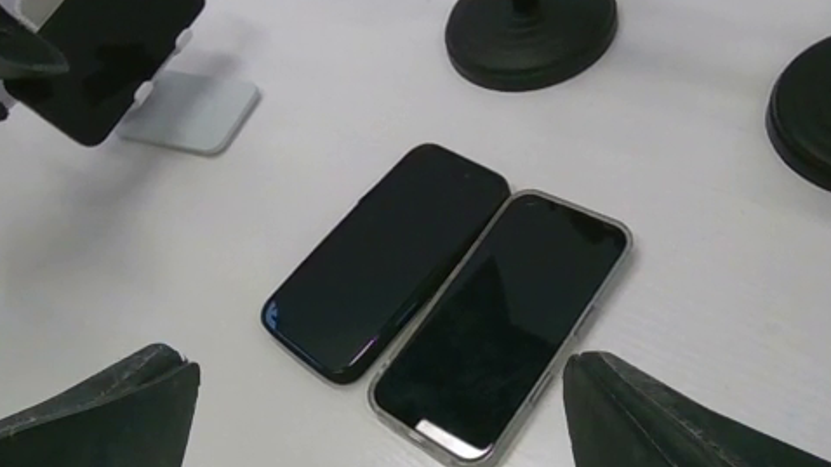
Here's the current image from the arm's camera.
the dark phone at x=120, y=19 offset left or right of the gripper (centimetres; use signs: + is left): +18
the dark phone at x=120, y=19 offset from the gripper tips along pointing direction (centimetres): 37
